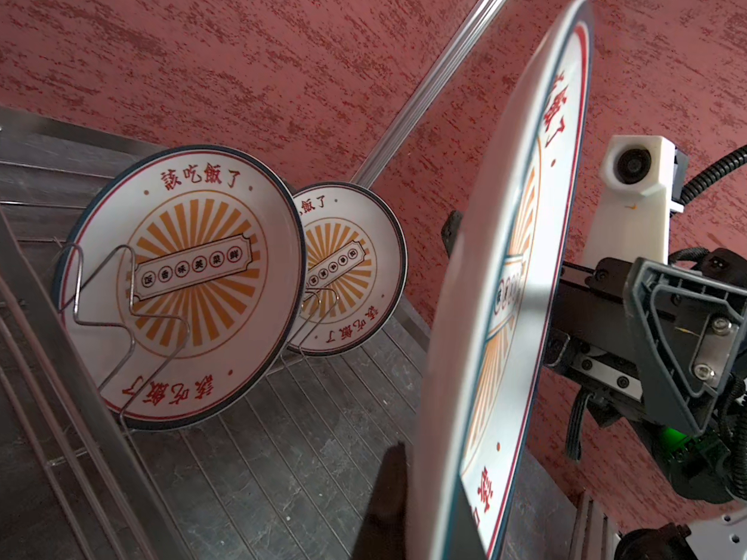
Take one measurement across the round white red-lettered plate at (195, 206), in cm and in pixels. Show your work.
Physical size ≈ 17.3 cm
Edges: (128, 168), (246, 389)
Size in pixels = √((246 - 128)² + (389 - 168)²) = 251 px
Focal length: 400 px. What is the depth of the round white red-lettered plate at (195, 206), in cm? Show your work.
Depth = focal length × physical size / size in pixels = 400 × 17.3 / 251 = 27.6 cm
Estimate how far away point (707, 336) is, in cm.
17.7
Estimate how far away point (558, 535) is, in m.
0.54
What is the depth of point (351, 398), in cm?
46.0
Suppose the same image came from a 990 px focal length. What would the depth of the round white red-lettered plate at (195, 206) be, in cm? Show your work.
Depth = focal length × physical size / size in pixels = 990 × 17.3 / 251 = 68.2 cm
